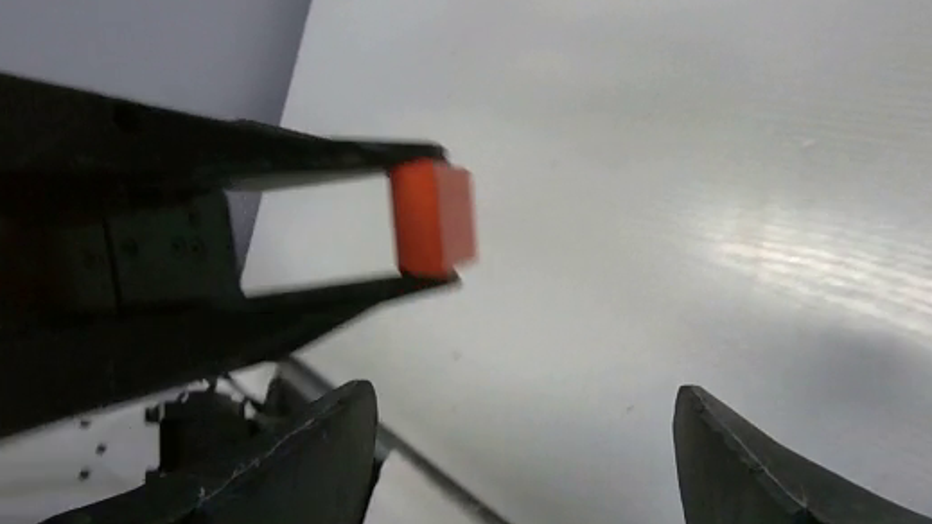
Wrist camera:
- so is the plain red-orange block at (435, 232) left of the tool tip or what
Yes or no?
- yes
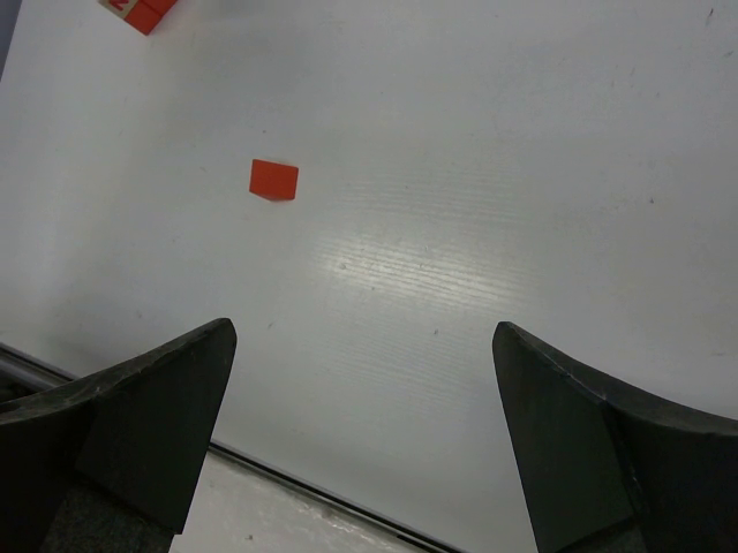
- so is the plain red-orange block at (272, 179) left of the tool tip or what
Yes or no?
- yes
